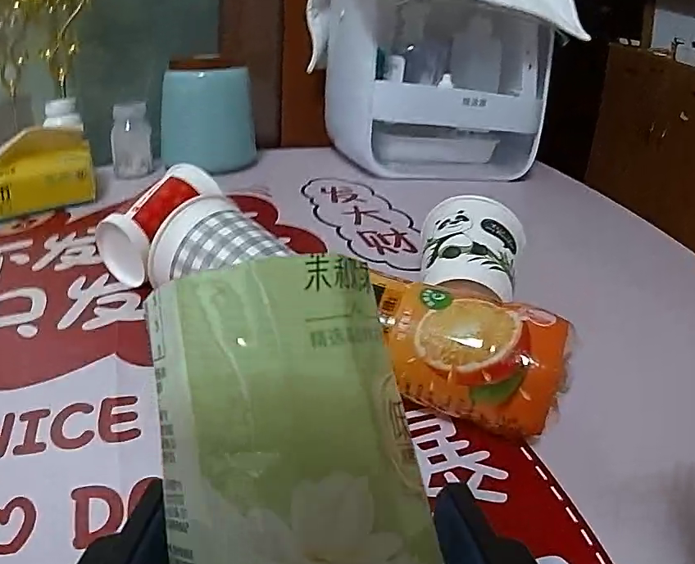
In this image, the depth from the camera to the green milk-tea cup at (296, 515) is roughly 0.07 meters.
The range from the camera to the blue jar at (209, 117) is 0.53 meters.
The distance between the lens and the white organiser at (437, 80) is 0.55 meters.
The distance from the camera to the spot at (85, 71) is 0.57 meters.
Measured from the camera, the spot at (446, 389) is 0.22 meters away.
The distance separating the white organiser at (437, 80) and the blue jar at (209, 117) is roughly 0.26 meters.
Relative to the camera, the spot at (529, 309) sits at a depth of 0.22 meters.
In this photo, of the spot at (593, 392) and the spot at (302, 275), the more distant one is the spot at (593, 392).
